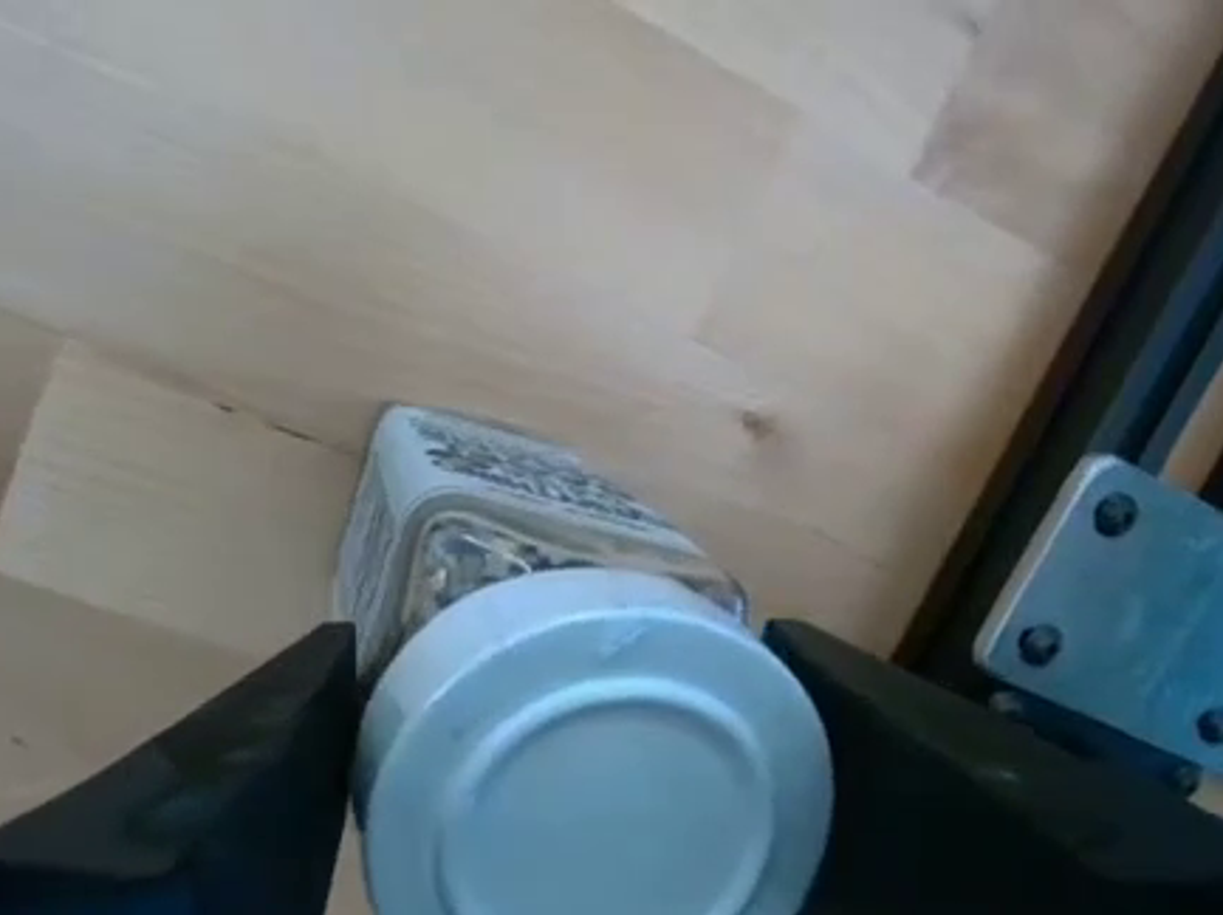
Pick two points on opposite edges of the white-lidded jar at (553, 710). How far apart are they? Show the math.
Physical size ≈ 4.0 cm
Edge pixels: (363, 724), (803, 693)
Size in the image = √((803 - 363)² + (724 - 693)²) = 441 px
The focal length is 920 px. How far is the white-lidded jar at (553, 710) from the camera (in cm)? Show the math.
Depth = focal length · physical size / size in the image = 920 · 4.0 / 441 = 8.3 cm
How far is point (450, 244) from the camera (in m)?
0.17
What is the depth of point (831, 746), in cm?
9.2
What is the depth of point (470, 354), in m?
0.18
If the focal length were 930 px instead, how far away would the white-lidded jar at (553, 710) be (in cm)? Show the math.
Depth = focal length · physical size / size in the image = 930 · 4.0 / 441 = 8.4 cm
